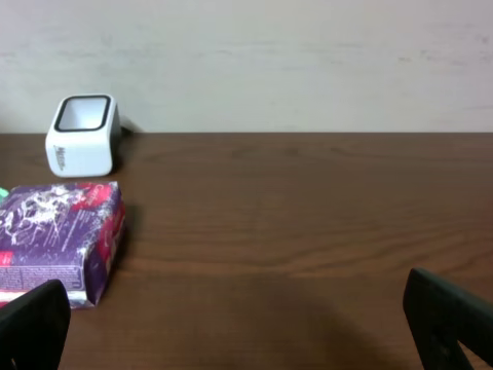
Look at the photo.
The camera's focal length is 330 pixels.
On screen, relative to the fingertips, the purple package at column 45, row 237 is higher.
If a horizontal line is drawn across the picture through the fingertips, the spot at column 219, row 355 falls below it.
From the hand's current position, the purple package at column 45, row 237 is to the left.
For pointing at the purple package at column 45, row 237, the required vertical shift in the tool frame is down.
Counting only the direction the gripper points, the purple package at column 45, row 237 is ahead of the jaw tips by 16.3 centimetres.
